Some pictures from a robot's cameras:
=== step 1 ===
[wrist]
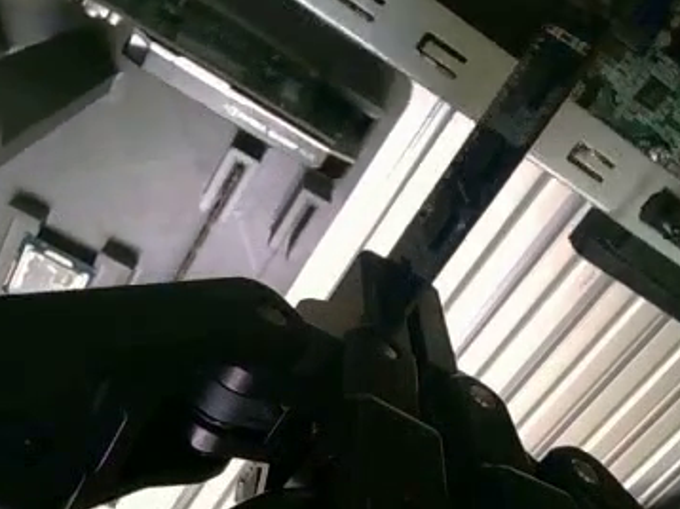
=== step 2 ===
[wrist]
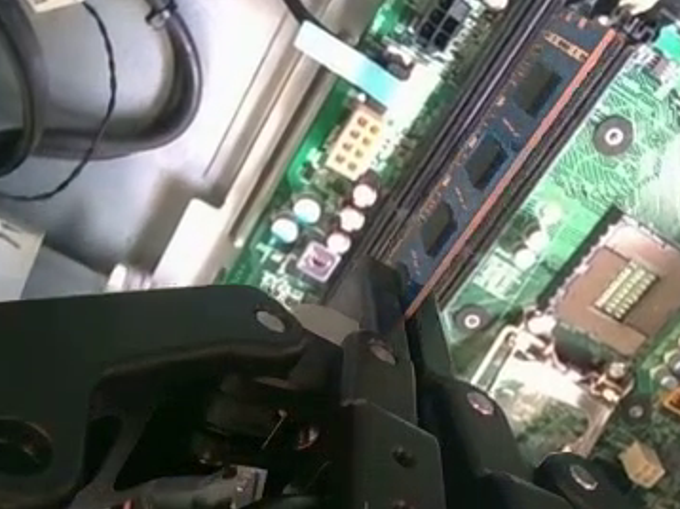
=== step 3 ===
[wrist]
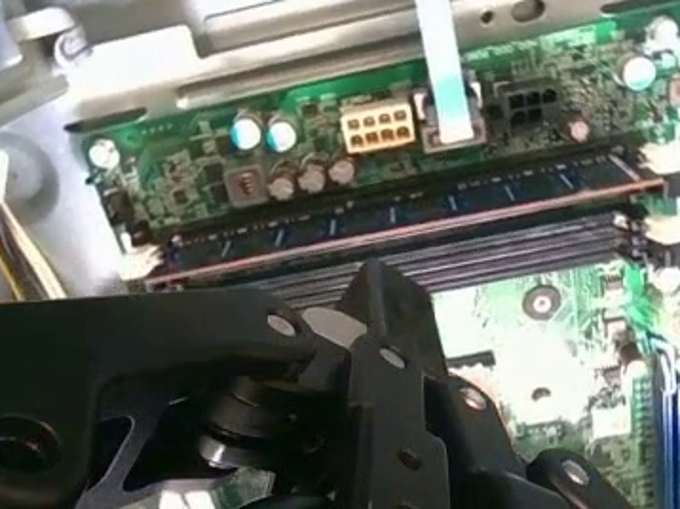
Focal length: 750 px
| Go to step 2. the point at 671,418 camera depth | 270 mm |
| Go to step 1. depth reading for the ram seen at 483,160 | 143 mm |
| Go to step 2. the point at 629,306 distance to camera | 251 mm |
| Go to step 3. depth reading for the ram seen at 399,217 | 197 mm |
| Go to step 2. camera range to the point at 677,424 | 272 mm |
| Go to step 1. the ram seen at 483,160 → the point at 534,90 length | 15 mm |
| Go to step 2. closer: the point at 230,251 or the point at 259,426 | the point at 259,426 |
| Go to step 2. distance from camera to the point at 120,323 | 92 mm |
